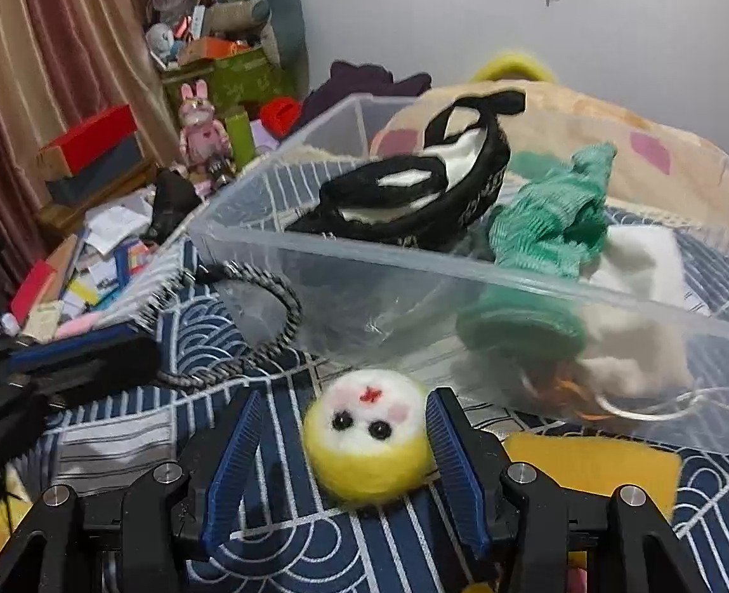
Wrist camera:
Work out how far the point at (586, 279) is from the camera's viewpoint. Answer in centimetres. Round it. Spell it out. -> fourteen centimetres
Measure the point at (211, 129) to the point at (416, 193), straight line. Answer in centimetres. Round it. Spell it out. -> ninety-six centimetres
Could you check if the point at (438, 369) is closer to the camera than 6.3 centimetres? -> no
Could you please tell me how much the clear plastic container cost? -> Sorry, the photo can't show its price.
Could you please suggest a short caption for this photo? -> Gripper poised around a small plush ball
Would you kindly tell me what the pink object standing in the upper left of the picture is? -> A pink rabbit figure
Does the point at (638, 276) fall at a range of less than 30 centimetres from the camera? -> yes
